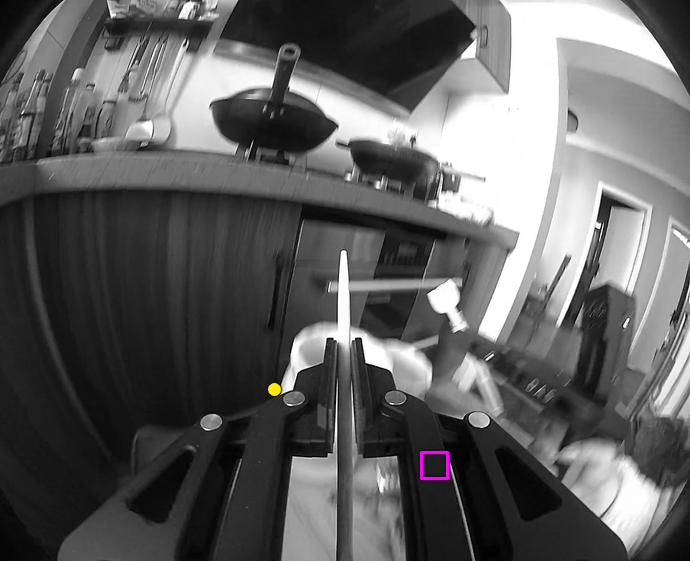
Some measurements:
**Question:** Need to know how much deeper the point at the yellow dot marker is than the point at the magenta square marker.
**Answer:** 52.3 cm

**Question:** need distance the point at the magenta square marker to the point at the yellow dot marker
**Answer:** 58.9 cm

